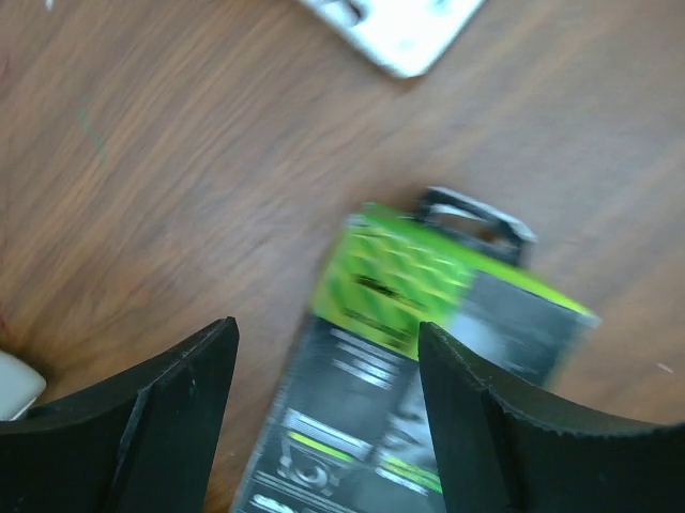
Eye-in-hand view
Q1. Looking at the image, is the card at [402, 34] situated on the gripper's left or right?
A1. Going by the photo, right.

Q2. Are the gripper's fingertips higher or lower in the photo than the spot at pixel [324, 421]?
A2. In the photo, the gripper's fingertips appear higher than the spot at pixel [324, 421].

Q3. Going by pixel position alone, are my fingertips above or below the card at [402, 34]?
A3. The fingertips appear below the card at [402, 34] in the image.

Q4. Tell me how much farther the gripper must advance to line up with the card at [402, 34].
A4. About 102 millimetres.

